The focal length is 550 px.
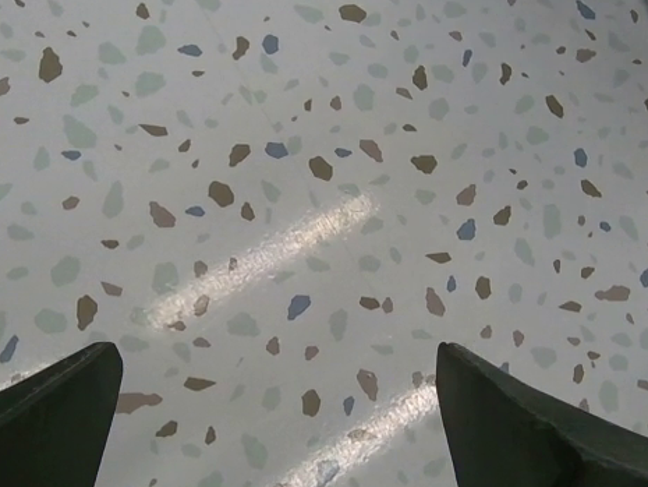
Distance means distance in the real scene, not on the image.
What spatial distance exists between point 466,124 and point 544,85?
0.08m

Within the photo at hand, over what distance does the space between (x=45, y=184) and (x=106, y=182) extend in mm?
36

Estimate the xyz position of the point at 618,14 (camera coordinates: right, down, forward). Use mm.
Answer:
(253, -197, 480)

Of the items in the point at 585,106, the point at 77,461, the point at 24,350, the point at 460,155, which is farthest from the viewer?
the point at 585,106

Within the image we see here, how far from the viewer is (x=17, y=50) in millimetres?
345

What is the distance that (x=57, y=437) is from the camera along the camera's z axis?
0.11 meters

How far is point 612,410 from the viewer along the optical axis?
38.1cm

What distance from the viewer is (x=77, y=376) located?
0.380ft

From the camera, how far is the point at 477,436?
114mm

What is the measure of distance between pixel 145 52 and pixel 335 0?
0.15 meters

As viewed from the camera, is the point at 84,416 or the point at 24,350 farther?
the point at 24,350

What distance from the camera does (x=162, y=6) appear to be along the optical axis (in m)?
0.38

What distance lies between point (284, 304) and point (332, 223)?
0.210 feet

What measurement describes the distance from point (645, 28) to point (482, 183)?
0.757 feet

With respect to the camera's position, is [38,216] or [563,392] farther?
[563,392]

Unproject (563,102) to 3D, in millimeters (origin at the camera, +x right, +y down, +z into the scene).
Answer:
(190, -112, 441)

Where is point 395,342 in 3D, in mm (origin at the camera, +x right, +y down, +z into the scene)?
(46, 65, 356)

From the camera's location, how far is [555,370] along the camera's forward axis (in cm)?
37.8

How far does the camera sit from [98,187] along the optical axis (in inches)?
13.19

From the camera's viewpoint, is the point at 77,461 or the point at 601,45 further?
the point at 601,45

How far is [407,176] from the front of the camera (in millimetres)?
389

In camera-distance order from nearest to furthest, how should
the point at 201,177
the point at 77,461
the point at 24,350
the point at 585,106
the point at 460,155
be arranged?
the point at 77,461
the point at 24,350
the point at 201,177
the point at 460,155
the point at 585,106

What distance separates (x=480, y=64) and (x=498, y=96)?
0.03 metres
